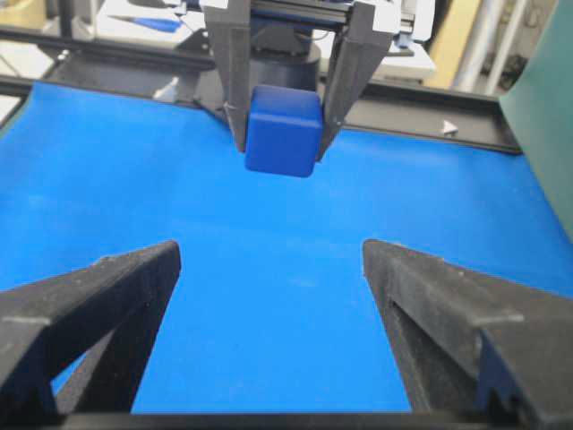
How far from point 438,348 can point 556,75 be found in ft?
2.524

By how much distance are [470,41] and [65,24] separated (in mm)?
1728

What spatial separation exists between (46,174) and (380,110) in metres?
0.473

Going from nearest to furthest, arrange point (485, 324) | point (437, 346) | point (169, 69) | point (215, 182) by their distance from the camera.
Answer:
1. point (485, 324)
2. point (437, 346)
3. point (215, 182)
4. point (169, 69)

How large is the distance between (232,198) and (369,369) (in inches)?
9.58

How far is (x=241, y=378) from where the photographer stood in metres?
0.449

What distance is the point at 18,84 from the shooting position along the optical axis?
2.418 feet

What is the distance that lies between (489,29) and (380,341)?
194.9cm

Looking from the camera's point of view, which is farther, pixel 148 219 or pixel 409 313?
pixel 148 219

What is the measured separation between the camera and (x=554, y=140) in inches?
29.24

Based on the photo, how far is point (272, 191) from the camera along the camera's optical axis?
64.8 centimetres

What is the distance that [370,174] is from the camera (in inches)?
27.85

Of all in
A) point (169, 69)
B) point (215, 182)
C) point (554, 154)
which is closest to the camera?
point (215, 182)

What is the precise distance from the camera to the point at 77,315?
0.100 metres

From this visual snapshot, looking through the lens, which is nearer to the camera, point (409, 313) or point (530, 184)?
point (409, 313)

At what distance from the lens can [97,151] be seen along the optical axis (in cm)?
65.2

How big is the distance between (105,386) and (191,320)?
0.371 m

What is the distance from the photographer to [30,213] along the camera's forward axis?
0.554 metres

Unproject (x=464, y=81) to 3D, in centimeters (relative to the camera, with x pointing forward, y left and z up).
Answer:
(225.3, -70.3, 54.4)

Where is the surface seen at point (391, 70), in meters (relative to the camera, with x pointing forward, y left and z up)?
(1.102, -0.206, 0.288)

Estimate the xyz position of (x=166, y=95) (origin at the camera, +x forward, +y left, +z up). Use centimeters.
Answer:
(76.3, 15.2, 16.6)

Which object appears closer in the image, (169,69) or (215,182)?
(215,182)

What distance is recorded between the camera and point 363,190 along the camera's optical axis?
2.221ft
